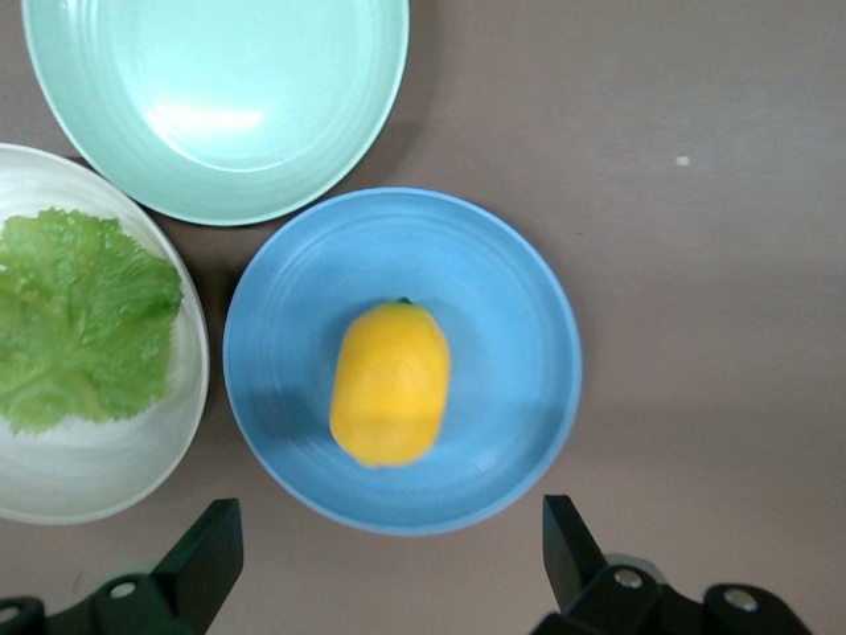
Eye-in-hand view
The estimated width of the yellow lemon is 0.06 metres.
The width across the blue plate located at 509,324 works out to 0.20 metres.
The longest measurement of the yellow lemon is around 0.09 metres.
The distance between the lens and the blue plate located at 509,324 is 0.29 metres.
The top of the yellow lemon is 0.06 metres above the table.
